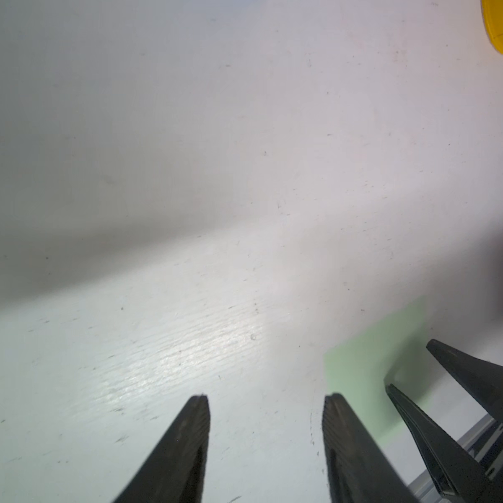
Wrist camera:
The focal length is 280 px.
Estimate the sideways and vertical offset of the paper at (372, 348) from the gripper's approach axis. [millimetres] Right by 86 millimeters and down by 88 millimeters.
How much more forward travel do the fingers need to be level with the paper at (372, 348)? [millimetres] 111 millimeters.
